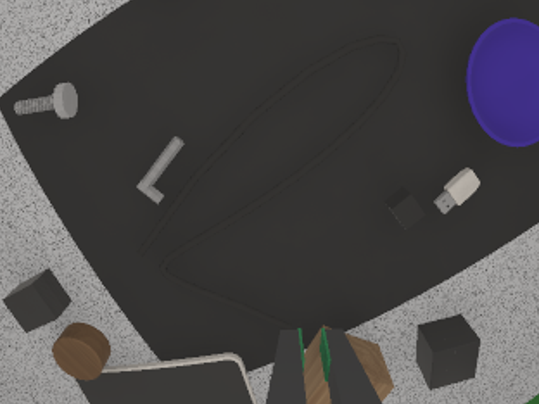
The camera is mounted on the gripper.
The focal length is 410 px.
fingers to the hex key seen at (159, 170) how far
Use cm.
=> About 16.5 cm
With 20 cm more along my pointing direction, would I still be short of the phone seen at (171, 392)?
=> No
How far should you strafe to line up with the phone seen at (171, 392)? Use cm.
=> Left 9.4 cm
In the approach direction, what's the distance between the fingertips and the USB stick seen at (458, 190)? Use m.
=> About 0.133 m
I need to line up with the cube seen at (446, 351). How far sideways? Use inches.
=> Right 4.7 in
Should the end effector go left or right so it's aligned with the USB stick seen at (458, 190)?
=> Right
